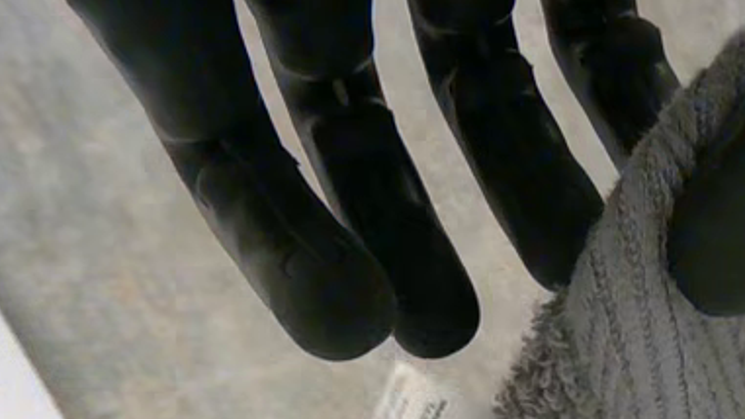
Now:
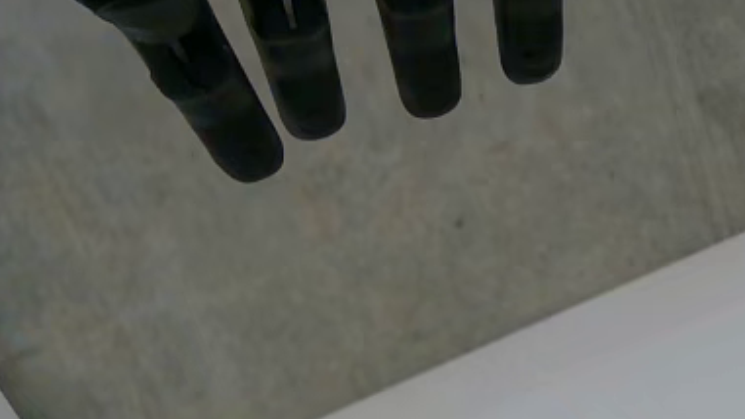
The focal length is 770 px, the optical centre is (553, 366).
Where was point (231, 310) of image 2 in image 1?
[282, 381]
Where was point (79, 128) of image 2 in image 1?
[159, 228]
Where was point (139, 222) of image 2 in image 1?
[207, 306]
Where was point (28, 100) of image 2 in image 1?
[118, 206]
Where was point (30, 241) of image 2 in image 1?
[113, 323]
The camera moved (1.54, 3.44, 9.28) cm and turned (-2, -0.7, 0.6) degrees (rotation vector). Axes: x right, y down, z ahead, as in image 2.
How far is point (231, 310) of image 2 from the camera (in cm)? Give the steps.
In image 1: (282, 381)
Lens distortion: small
Without the rotation = (282, 381) rotated by (2, 0.7, -0.6) degrees = (293, 357)
Parallax in x = 293 − 231 = 62 px
Pixels from centre = 293 − 553 = -260 px
Depth = (focal length × move right − pixels from centre × move ahead) ÷ parallax = (770 × 1.54 − (-260) × 9.28) ÷ 62 = (1185.8 − (-2412.8)) ÷ 62 = 3598.6 ÷ 62 = 58.0 cm
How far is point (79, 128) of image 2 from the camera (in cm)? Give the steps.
In image 1: (159, 228)
Lens distortion: small
Without the rotation = (159, 228) rotated by (2, 0.7, -0.6) degrees = (167, 205)
Parallax in x = 167 − 79 = 88 px
Pixels from centre = 167 − 553 = -386 px
Depth = (focal length × move right − pixels from centre × move ahead) ÷ parallax = (770 × 1.54 − (-386) × 9.28) ÷ 88 = (1185.8 − (-3582.08)) ÷ 88 = 4767.88 ÷ 88 = 54.2 cm
